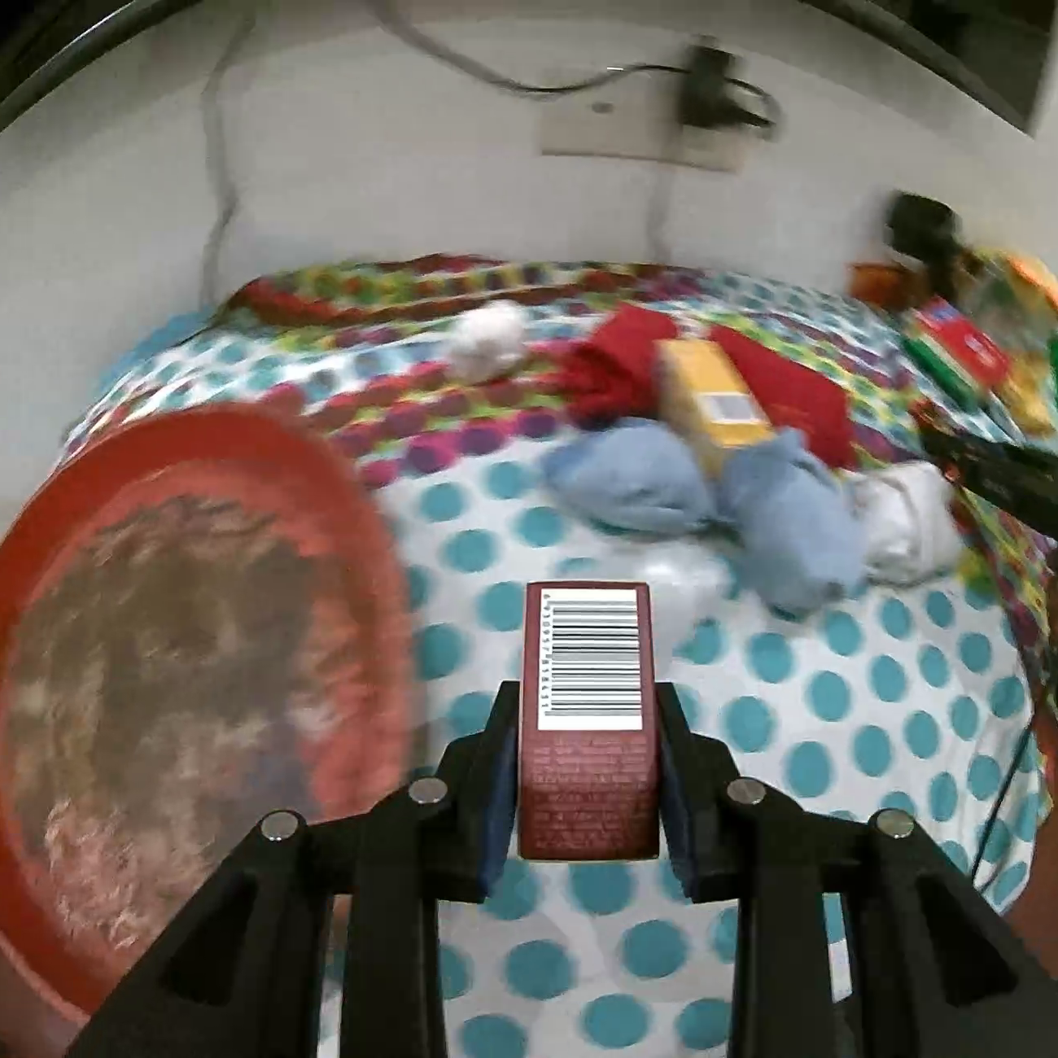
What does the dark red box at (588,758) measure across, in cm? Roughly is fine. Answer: Roughly 3 centimetres.
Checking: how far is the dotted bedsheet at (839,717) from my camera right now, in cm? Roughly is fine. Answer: That's 20 centimetres.
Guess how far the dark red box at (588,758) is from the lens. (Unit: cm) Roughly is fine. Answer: 10 centimetres.
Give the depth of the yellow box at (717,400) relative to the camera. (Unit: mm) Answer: I'd say 225 millimetres.
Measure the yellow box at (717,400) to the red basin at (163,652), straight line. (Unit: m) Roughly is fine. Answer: approx 0.30 metres
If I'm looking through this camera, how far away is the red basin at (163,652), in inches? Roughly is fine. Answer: 7 inches.
